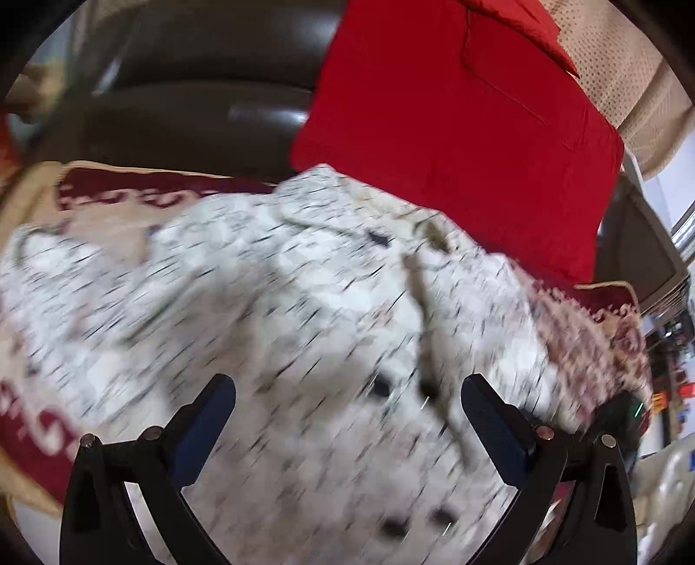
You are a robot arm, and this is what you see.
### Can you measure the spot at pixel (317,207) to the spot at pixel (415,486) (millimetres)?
307

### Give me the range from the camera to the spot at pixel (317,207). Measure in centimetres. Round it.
29

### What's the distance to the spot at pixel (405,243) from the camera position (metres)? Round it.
0.34

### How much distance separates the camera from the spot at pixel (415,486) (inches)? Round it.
8

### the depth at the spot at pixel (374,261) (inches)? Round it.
12

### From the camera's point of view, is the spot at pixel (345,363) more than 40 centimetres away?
no

